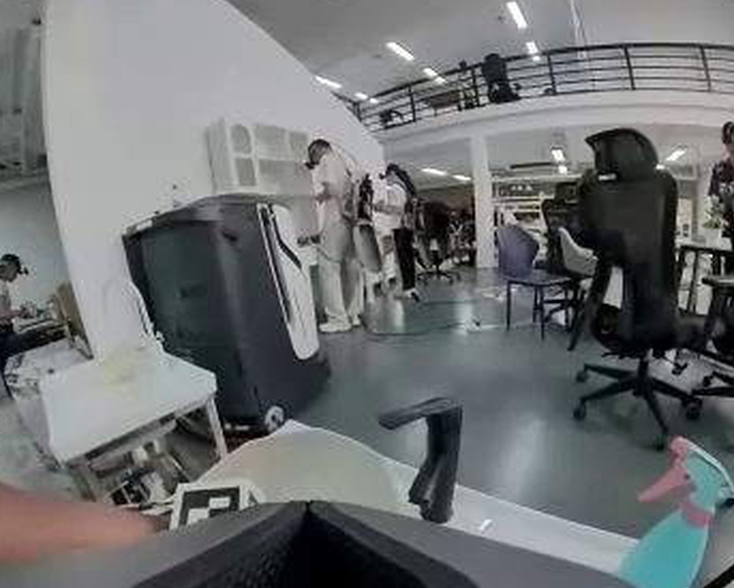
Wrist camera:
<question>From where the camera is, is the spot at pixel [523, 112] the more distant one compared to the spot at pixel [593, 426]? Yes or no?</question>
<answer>yes</answer>
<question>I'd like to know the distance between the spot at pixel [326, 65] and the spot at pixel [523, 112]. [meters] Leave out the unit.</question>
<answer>4.47</answer>
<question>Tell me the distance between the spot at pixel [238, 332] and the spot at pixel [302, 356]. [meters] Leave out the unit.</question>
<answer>0.43</answer>
